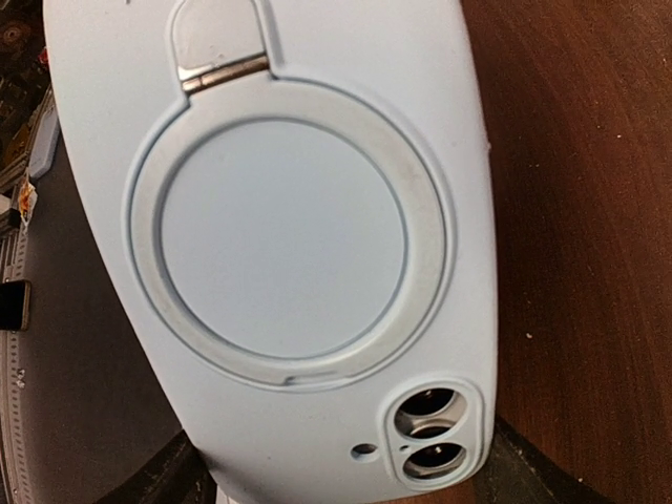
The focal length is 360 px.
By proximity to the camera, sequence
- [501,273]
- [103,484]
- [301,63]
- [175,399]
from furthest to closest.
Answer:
[103,484] > [501,273] > [175,399] > [301,63]

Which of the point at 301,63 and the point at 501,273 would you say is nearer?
the point at 301,63

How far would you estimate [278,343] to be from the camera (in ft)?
0.21

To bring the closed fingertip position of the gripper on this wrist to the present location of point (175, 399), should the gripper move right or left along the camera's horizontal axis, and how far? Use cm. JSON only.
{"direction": "left", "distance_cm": 3.9}

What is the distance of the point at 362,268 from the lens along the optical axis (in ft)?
0.20

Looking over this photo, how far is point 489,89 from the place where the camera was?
0.28m

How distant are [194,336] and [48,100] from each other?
2.608 ft

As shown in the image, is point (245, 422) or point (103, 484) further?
point (103, 484)

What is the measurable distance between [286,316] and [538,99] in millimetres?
310

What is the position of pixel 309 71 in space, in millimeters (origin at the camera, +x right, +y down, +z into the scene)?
(-5, -27, 49)

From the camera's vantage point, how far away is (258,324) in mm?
63

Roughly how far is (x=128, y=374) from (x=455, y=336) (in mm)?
336

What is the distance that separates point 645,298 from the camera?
0.659 ft

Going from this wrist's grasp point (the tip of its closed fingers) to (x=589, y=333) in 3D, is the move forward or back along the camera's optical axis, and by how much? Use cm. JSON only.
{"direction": "forward", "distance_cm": 11.6}

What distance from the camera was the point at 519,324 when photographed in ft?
0.74

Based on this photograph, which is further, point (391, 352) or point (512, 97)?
point (512, 97)

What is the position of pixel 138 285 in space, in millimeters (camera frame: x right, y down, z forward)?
(-38, 7, 59)

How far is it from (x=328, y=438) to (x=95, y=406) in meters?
0.36

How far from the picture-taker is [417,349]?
6.4 centimetres

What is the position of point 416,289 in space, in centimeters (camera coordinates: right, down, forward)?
(1.3, 0.7, 6.1)

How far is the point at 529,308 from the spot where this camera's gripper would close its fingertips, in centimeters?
18.8

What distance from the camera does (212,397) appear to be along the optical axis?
0.223 feet

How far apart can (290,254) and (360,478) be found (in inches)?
2.31

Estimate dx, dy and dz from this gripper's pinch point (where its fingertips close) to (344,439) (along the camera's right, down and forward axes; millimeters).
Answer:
(-1, -13, -21)

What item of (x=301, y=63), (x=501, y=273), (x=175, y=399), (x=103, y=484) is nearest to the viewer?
(x=301, y=63)

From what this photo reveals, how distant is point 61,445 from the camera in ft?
0.95

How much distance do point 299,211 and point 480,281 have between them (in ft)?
0.11
